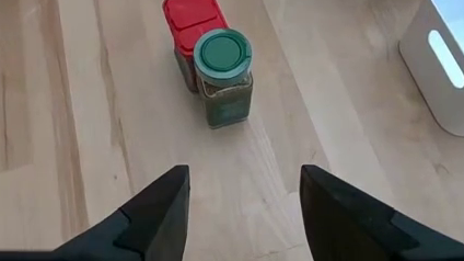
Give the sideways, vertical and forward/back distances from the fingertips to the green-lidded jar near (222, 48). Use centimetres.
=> That's 0.2 cm left, 0.9 cm up and 17.5 cm forward.
